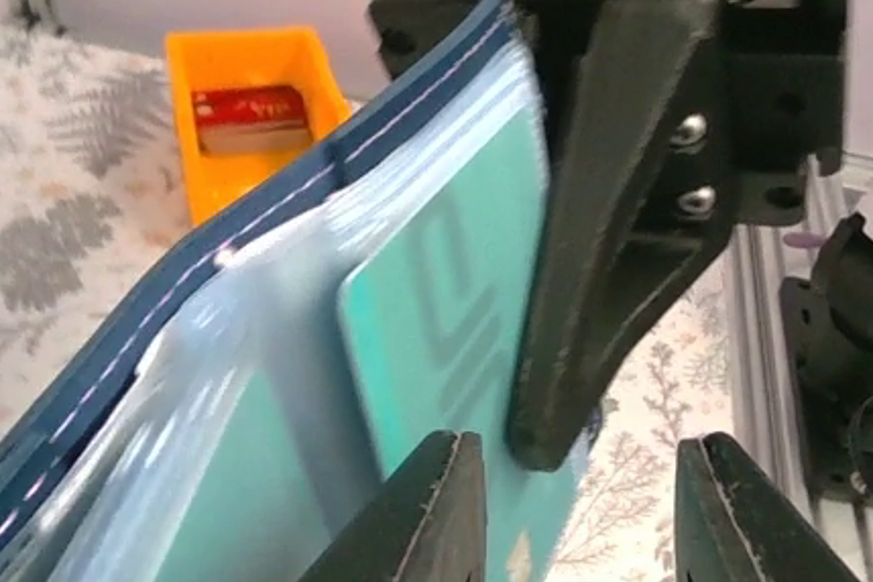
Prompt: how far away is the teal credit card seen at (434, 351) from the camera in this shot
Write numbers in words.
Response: Five inches

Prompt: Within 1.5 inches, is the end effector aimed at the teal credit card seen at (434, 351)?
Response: Yep

